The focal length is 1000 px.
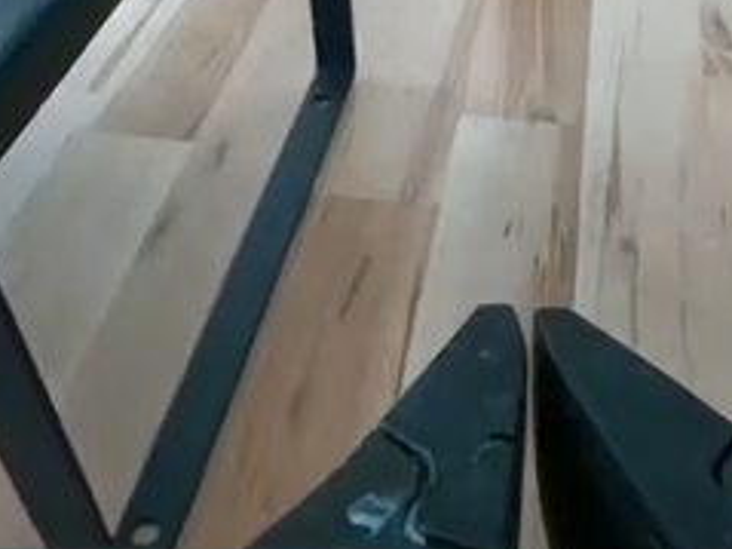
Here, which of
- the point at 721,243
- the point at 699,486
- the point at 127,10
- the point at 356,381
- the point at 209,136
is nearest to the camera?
the point at 699,486

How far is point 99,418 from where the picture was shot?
0.265 m

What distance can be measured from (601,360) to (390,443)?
0.080 feet

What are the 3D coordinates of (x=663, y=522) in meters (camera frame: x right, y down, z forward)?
(0.019, 0.016, 0.063)

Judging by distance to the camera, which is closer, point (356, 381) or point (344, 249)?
point (356, 381)

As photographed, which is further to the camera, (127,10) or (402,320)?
(127,10)

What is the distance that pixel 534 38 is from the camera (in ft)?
1.259

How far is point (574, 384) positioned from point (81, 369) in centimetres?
21.5

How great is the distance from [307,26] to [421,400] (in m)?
0.334

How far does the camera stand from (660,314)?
282 millimetres

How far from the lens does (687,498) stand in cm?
6.5

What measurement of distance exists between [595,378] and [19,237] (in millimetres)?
263

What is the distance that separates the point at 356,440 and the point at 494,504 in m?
0.194

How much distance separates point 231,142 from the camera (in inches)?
13.53

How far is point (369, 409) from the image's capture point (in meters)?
0.264

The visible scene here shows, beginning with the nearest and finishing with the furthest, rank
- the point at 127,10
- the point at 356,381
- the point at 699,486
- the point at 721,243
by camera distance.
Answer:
the point at 699,486, the point at 356,381, the point at 721,243, the point at 127,10

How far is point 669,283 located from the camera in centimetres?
29.1

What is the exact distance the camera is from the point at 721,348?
27.3 cm

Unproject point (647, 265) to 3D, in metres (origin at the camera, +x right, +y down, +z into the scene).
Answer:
(0.086, -0.003, 0.296)

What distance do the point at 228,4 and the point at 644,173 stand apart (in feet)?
0.616

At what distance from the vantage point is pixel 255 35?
0.390m

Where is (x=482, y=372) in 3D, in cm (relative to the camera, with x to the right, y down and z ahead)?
(1.0, 0.8, 8.7)
